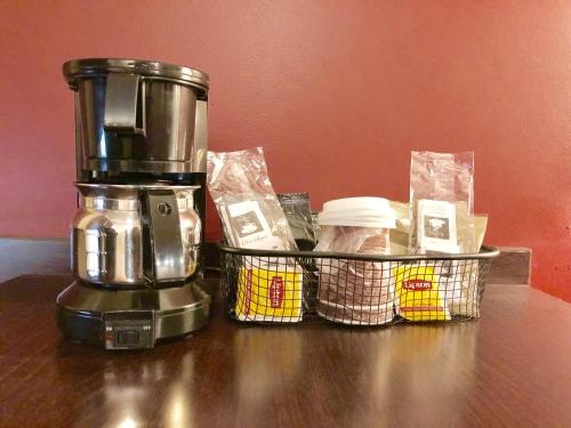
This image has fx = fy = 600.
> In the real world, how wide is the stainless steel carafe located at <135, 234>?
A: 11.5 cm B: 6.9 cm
A: 11.5 cm
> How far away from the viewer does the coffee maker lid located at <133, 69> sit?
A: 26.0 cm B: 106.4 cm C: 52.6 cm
C: 52.6 cm
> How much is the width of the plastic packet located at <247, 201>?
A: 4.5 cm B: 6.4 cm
B: 6.4 cm
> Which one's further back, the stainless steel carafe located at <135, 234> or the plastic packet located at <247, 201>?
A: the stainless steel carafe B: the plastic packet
B: the plastic packet
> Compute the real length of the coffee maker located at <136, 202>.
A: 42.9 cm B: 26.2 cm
B: 26.2 cm
